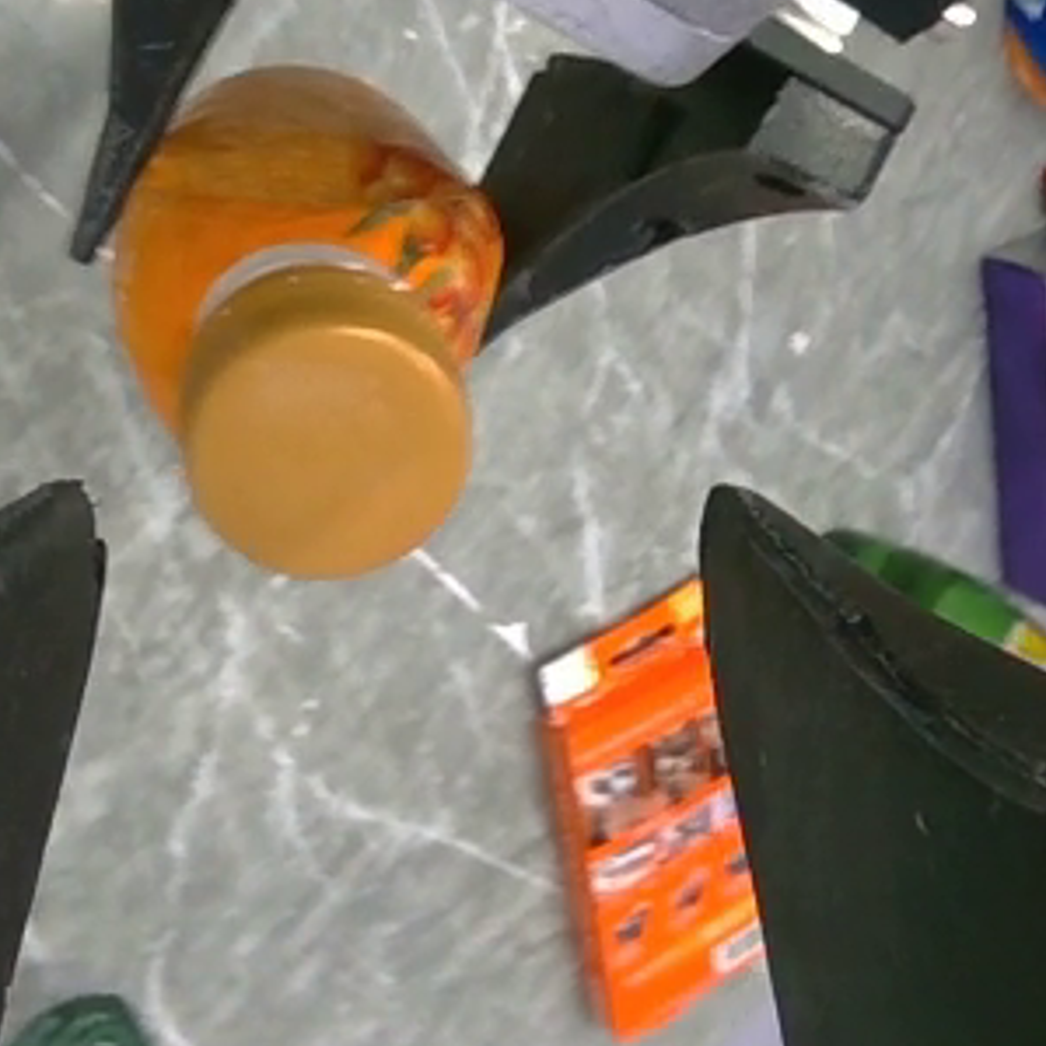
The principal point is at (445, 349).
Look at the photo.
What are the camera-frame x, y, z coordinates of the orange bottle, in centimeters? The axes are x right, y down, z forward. -2.1, -1.5, 20.3
